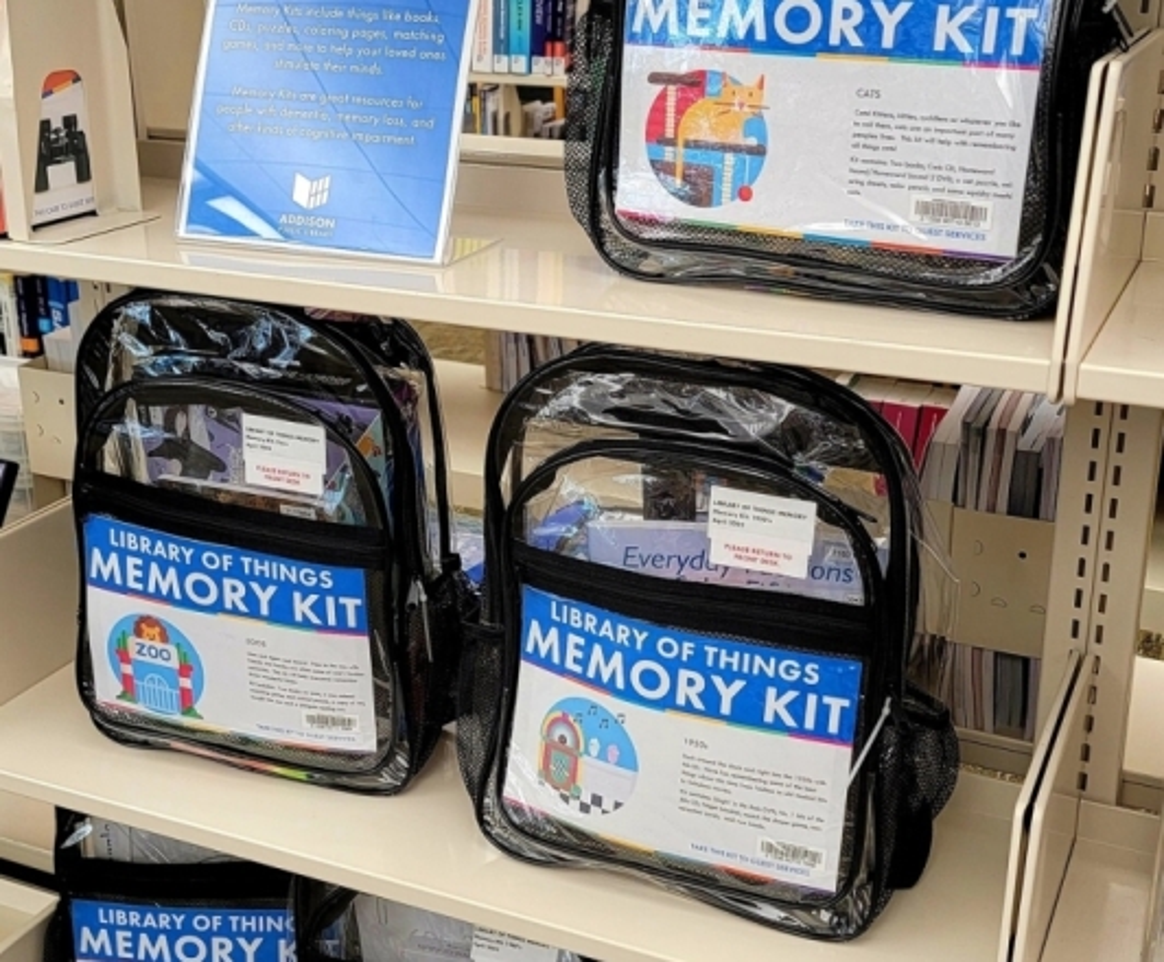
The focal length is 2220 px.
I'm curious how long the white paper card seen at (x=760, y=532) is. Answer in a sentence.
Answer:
From one end to the other, the white paper card seen at (x=760, y=532) is roughly 8 centimeters.
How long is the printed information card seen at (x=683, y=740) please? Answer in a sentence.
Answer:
The longest side of the printed information card seen at (x=683, y=740) is approximately 27 centimeters.
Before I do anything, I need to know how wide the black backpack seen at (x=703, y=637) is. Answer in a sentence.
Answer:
The black backpack seen at (x=703, y=637) is approximately 37 centimeters in width.
